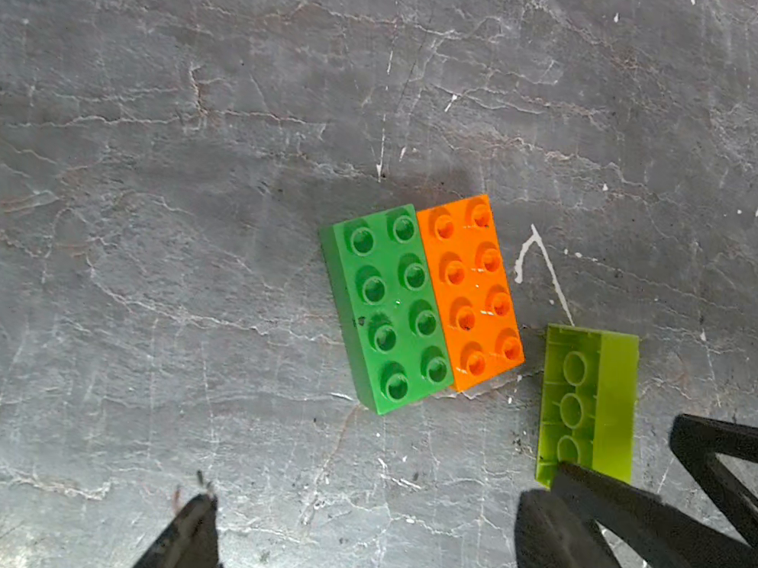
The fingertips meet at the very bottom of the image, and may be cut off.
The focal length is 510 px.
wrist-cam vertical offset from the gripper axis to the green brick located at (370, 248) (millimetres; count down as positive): -8
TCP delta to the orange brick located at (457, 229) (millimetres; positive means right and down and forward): (32, -6, 109)
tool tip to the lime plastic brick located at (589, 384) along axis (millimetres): 94
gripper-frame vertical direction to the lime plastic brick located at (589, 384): down
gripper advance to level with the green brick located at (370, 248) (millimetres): 92
